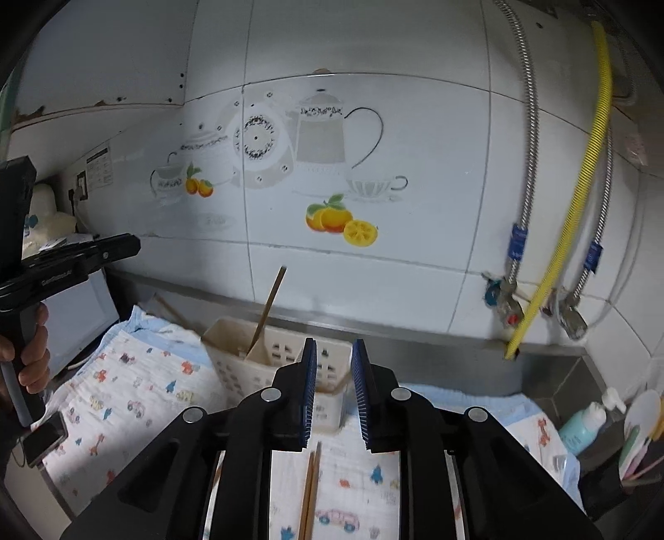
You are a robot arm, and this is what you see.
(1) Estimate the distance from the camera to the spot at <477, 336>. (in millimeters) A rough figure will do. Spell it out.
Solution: three hundred sixty-three millimetres
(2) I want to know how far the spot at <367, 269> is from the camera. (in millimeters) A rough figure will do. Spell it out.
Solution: three hundred sixty-two millimetres
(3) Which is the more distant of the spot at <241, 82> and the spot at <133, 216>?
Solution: the spot at <133, 216>
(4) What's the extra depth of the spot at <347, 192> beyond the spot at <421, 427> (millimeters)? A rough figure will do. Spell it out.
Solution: two hundred fifty-six millimetres
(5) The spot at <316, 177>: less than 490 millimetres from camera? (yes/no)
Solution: yes
